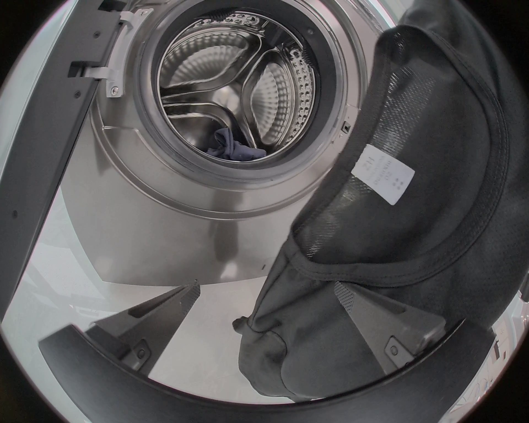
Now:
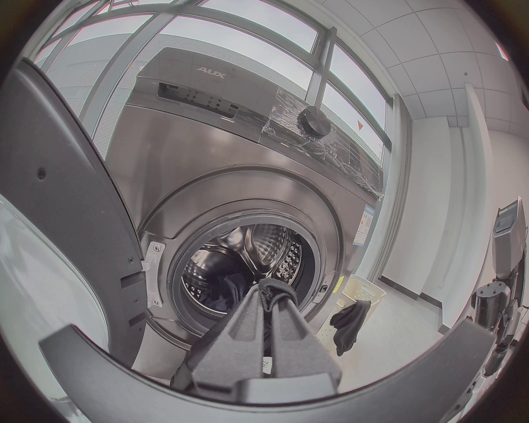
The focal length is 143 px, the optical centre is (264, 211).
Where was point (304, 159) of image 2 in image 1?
out of view
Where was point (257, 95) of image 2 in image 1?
out of view
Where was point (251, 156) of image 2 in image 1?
out of view
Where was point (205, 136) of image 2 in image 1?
out of view
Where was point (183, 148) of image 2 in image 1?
out of view
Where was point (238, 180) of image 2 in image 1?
out of view
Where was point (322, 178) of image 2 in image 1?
out of view
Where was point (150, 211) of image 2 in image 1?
out of view
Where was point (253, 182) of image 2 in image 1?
out of view
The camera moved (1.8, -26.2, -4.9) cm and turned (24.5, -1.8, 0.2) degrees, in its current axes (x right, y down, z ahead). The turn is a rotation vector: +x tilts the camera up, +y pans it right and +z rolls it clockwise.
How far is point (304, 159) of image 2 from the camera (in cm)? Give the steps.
Same point in image 1: out of view, so can't triangulate
Depth by eye ≈ 22.6 cm
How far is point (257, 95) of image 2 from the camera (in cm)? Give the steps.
Same point in image 1: out of view, so can't triangulate
Depth by eye ≈ 17.6 cm
